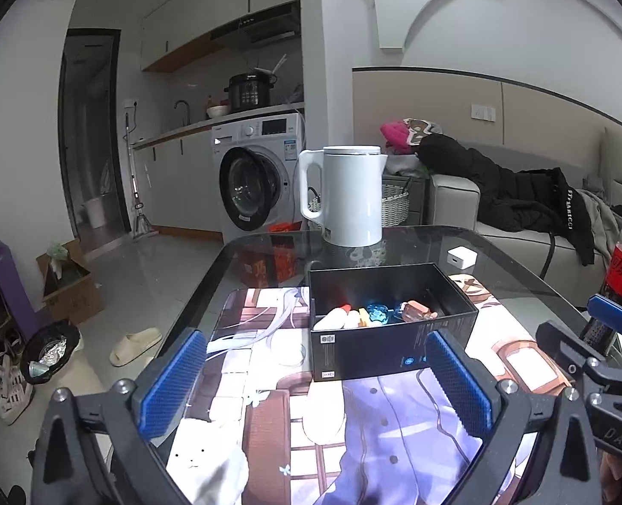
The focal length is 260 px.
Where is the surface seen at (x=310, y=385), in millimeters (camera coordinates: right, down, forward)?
(-1, 138, 250)

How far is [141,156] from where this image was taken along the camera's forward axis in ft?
6.32

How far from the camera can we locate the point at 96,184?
2.50 meters

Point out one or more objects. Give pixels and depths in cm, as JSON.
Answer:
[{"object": "black jacket", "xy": [528, 200], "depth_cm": 91.1}]

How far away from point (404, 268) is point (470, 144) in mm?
1543

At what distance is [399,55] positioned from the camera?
1.34 m

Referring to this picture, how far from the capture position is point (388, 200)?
3.483 ft

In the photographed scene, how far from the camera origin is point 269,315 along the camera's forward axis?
366 millimetres

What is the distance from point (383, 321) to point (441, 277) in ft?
0.31

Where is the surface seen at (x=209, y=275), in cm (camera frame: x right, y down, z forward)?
(-20.4, 4.6, 50.1)

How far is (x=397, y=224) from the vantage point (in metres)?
1.17

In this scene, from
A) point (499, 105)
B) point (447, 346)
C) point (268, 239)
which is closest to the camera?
point (447, 346)

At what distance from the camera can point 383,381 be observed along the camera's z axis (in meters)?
0.25

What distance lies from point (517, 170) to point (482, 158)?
51.8cm

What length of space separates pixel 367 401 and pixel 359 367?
37 mm

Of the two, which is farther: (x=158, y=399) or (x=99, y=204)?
(x=99, y=204)

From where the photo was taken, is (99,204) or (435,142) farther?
(99,204)

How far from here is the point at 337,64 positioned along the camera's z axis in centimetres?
121.2
